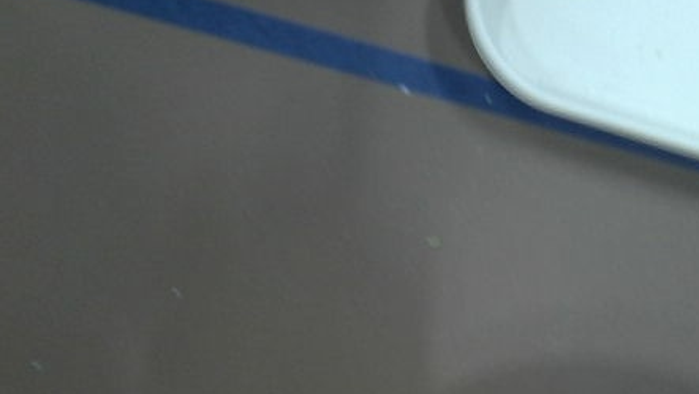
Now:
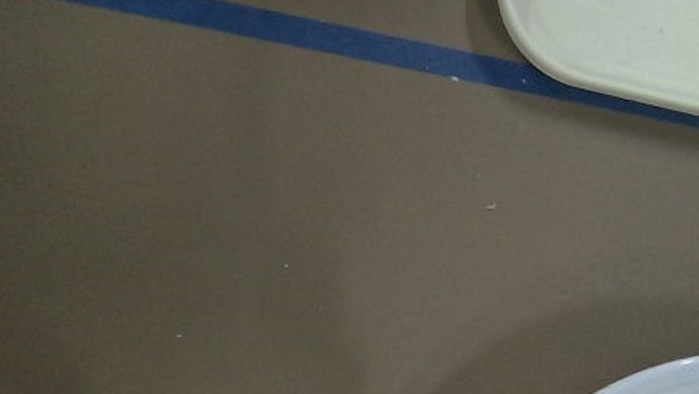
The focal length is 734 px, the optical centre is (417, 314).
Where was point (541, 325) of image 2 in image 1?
[483, 387]
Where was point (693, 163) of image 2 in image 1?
[680, 212]
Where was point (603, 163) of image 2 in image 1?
[574, 204]
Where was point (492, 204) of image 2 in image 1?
[438, 242]
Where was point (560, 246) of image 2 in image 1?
[514, 296]
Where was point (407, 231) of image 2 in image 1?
[333, 266]
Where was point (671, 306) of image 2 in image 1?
[638, 376]
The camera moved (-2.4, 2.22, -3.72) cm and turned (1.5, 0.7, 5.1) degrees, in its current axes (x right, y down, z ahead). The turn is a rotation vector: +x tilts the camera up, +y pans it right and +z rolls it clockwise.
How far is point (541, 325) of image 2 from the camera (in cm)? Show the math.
Match in image 1: (483, 387)
Lens distortion: small
Corrected for the turn = (483, 387) rotated by (-1.5, -0.7, -5.1) degrees = (481, 401)
Disparity in y = 401 - 325 = 76 px
Pixels from centre = 401 - 314 = 87 px
Depth = (focal length * move down - pixels from centre * move ahead) / disparity = (734 * 2.22 - 87 * (-3.72)) / 76 = (1629.48 - (-323.64)) / 76 = 1953.12 / 76 = 25.7 cm
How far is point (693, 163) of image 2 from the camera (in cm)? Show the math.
Match in image 1: (680, 212)
Lens distortion: small
Corrected for the turn = (680, 212) rotated by (-1.5, -0.7, -5.1) degrees = (660, 210)
Disparity in y = 210 - 163 = 47 px
Pixels from centre = 210 - 314 = -104 px
Depth = (focal length * move down - pixels from centre * move ahead) / disparity = (734 * 2.22 - (-104) * (-3.72)) / 47 = (1629.48 - 386.88) / 47 = 1242.6 / 47 = 26.4 cm
